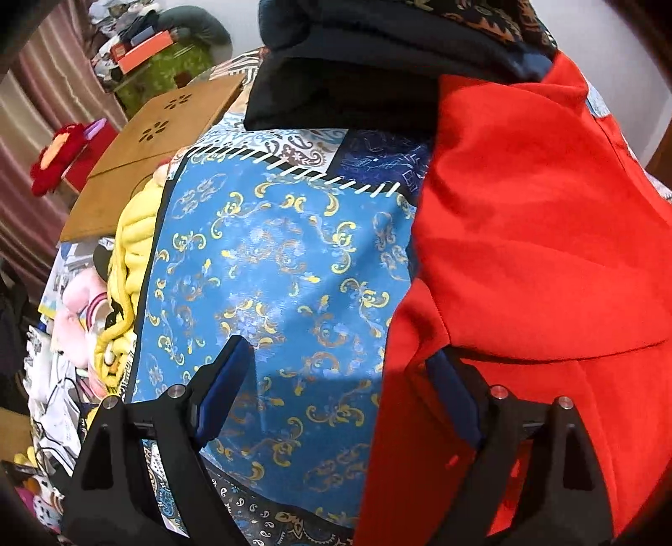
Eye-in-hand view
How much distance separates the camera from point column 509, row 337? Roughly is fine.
About 89 millimetres
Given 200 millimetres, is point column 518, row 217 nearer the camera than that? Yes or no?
Yes
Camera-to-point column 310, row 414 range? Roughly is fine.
About 119 millimetres
